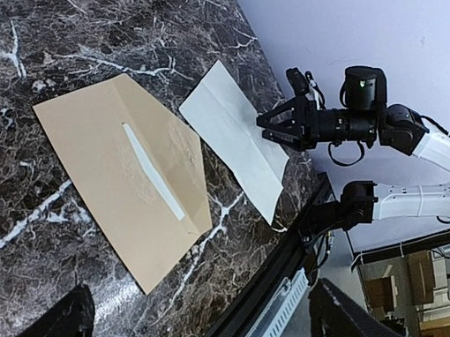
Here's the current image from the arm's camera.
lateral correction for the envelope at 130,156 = left
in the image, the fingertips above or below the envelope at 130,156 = below
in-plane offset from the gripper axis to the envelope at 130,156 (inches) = left by 3.0 / down by 2.4
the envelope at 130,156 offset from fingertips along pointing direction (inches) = 8.8
